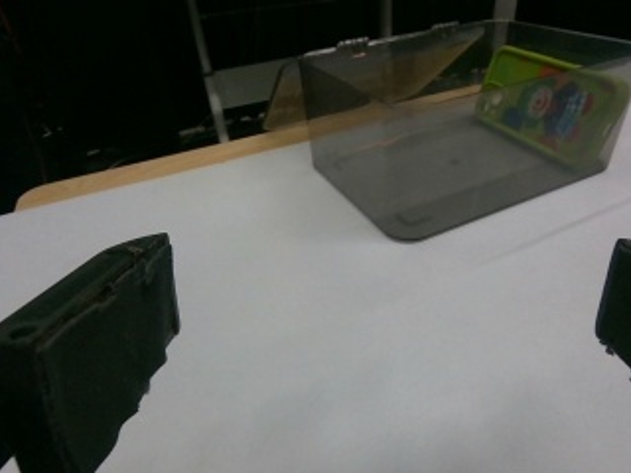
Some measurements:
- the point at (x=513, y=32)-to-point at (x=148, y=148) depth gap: 51 in
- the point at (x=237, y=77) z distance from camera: 66 in
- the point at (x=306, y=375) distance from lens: 9 in
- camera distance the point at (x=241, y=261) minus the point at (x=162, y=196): -4 in
